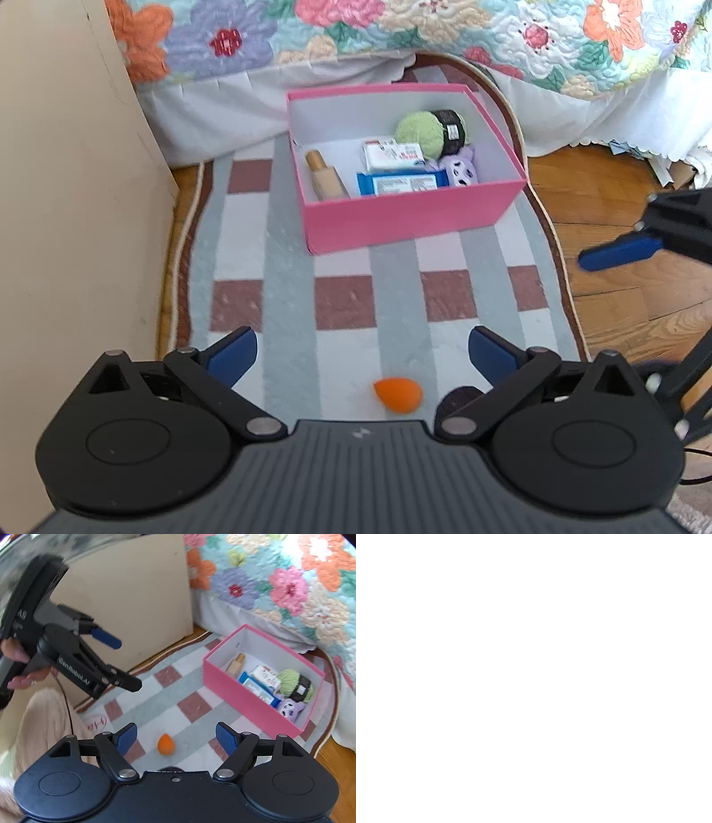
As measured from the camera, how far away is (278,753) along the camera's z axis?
6.5cm

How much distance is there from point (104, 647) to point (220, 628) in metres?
0.40

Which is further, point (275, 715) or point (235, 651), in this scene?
point (235, 651)

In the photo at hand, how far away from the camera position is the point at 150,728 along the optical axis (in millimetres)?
411

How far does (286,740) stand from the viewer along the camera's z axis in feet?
0.25

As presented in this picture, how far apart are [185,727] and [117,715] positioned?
0.19 meters

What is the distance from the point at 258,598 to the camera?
0.42 m

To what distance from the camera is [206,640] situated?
0.57 m

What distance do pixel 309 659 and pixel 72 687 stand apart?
0.76 m

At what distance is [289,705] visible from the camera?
1.150 ft

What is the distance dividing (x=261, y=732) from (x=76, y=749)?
1.331 feet

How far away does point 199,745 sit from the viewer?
0.37 m

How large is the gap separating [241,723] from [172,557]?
476mm

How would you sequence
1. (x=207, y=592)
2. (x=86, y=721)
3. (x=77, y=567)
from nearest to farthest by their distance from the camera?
(x=77, y=567) → (x=86, y=721) → (x=207, y=592)

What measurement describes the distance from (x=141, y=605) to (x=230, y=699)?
342 mm

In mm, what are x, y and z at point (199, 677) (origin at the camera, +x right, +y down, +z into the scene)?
(65, -31, 481)

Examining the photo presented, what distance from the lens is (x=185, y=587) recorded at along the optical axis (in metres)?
0.44

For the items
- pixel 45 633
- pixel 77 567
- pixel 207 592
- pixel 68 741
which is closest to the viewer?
pixel 68 741

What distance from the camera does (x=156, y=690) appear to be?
475mm

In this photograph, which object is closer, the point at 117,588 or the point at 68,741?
the point at 68,741

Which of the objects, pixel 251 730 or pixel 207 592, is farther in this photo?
pixel 207 592

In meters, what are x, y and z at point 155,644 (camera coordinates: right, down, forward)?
(-0.070, -0.144, 0.527)

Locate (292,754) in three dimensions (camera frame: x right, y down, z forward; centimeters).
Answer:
(6.3, 3.6, 6.9)
